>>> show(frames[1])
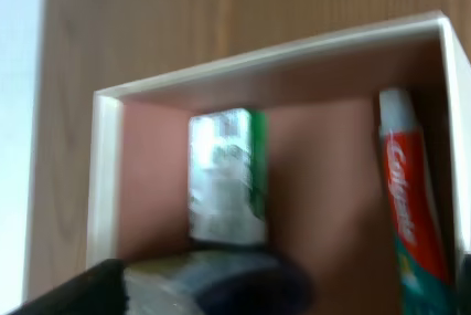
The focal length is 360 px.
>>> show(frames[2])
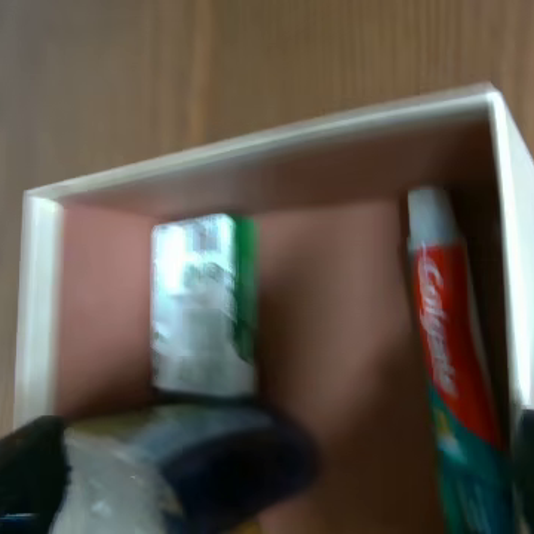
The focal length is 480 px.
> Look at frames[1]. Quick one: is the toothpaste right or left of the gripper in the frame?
right
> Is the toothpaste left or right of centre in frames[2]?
right
